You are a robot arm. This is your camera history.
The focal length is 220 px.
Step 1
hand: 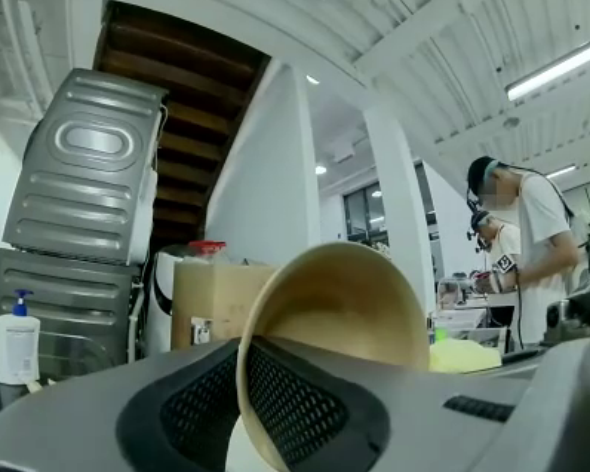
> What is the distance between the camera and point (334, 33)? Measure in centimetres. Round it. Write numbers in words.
one hundred thirty-five centimetres
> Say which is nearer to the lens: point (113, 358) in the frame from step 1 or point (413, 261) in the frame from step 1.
point (113, 358) in the frame from step 1
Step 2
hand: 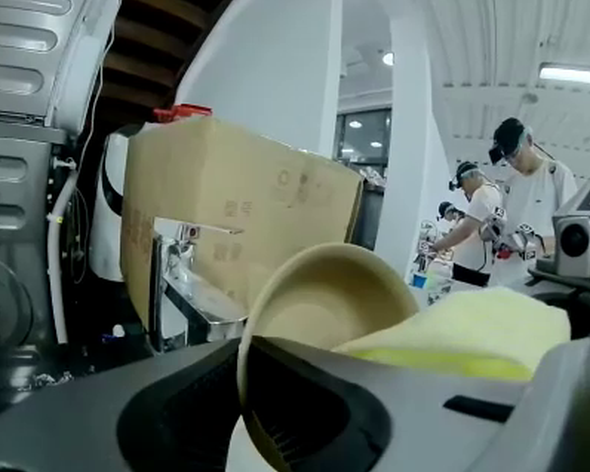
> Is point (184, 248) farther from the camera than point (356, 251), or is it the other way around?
point (184, 248)
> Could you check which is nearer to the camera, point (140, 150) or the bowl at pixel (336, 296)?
the bowl at pixel (336, 296)
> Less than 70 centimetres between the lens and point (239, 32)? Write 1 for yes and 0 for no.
0
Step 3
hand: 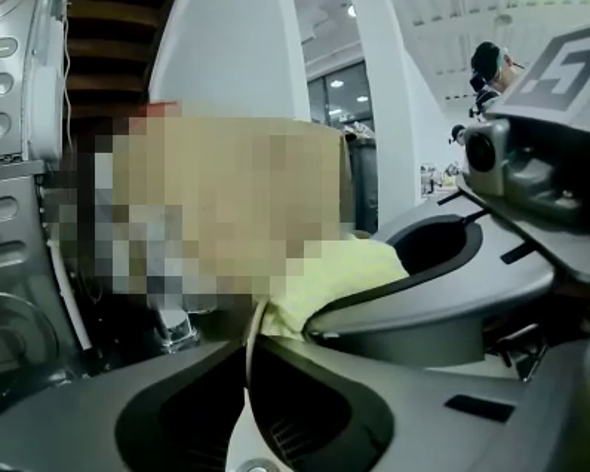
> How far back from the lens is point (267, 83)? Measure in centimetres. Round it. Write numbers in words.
seventy-nine centimetres
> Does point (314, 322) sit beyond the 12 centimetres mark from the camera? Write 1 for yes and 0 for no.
0
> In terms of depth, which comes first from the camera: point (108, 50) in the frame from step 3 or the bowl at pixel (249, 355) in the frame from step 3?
the bowl at pixel (249, 355) in the frame from step 3
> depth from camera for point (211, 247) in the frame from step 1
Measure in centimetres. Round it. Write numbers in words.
eighty-seven centimetres
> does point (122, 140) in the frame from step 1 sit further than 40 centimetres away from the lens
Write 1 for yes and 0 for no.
1
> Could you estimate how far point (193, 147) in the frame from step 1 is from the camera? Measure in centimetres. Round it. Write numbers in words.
one hundred sixty-eight centimetres
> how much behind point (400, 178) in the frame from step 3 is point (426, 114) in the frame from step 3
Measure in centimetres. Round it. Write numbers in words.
two hundred fourteen centimetres
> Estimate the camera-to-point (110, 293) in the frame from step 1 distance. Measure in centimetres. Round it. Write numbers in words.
fifty-eight centimetres
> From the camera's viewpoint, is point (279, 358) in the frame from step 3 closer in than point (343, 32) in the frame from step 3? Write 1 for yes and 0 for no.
1
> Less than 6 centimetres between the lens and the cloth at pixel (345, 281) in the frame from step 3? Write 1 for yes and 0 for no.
0
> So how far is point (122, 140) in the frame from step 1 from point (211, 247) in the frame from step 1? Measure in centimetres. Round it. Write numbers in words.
fifty-seven centimetres
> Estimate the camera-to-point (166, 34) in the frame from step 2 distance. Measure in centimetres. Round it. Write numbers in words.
one hundred three centimetres
